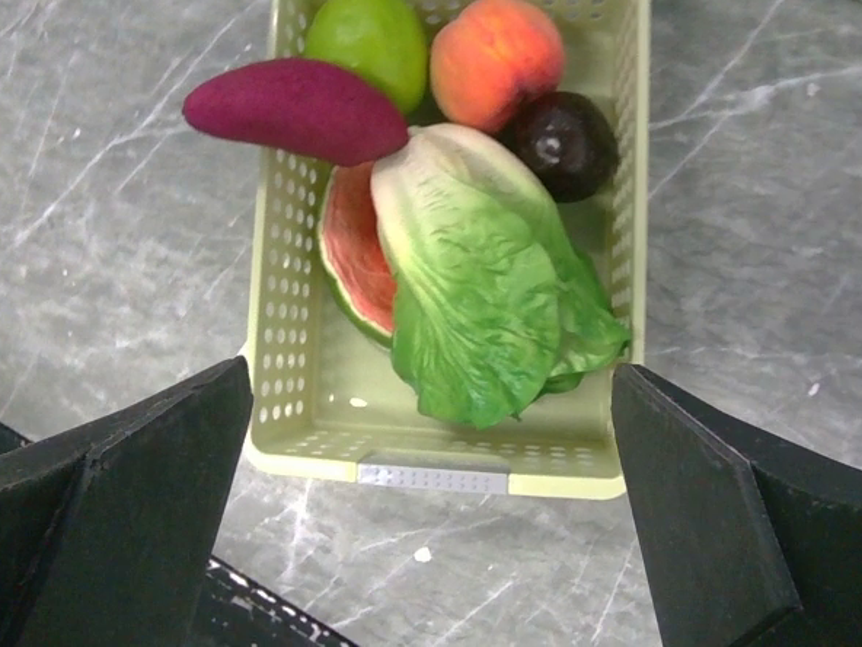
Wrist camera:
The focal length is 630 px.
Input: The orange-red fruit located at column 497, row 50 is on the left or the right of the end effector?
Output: right
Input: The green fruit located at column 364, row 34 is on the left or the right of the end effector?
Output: left
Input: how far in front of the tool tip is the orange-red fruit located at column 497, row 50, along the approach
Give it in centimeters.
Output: around 24.7 cm
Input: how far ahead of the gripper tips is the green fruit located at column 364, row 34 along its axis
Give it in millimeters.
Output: around 259 mm
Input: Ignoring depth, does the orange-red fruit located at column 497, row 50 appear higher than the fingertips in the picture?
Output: yes
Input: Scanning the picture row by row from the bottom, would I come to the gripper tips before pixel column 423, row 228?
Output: yes
